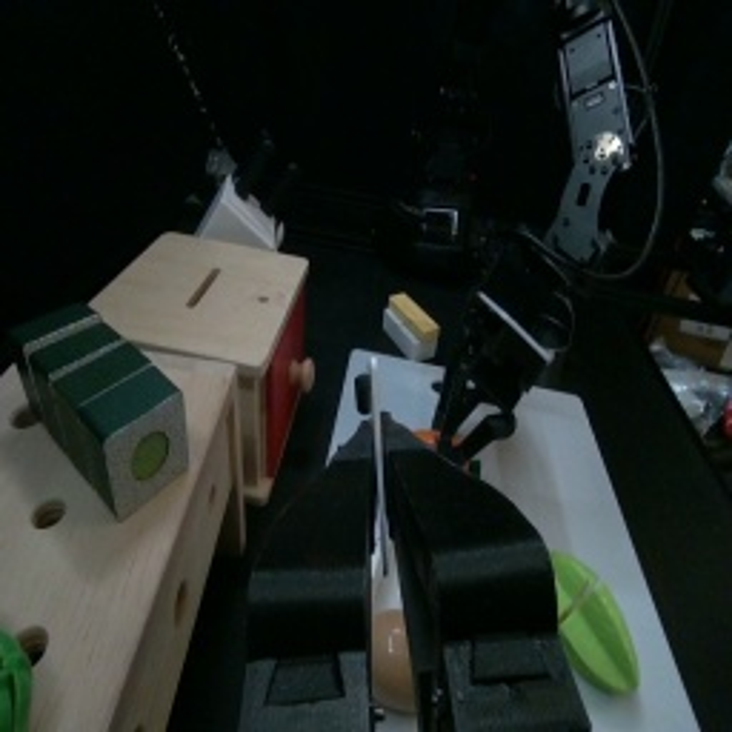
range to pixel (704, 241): 77.0 cm
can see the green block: yes
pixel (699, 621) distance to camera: 35.8 cm
